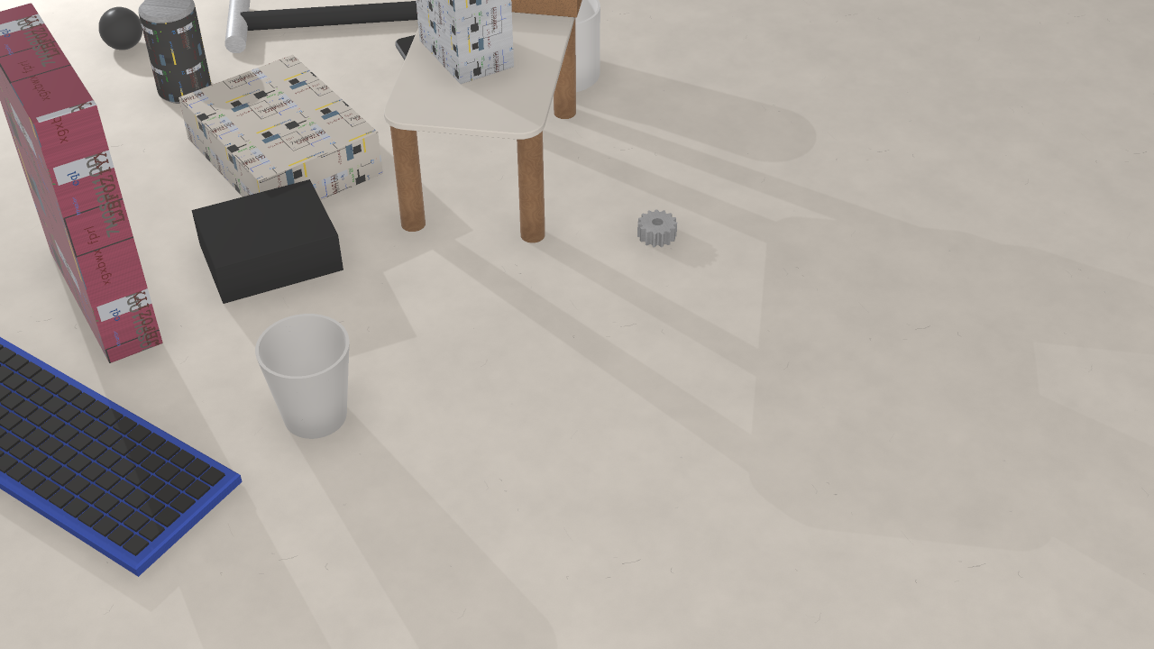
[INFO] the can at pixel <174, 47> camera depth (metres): 1.73
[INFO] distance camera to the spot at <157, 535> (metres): 1.28
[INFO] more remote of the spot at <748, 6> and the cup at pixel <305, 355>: spot at <748, 6>
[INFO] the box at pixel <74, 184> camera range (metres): 1.31
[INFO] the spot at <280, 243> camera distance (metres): 1.52
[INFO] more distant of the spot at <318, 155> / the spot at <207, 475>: spot at <318, 155>
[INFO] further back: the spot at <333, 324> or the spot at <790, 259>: spot at <790, 259>
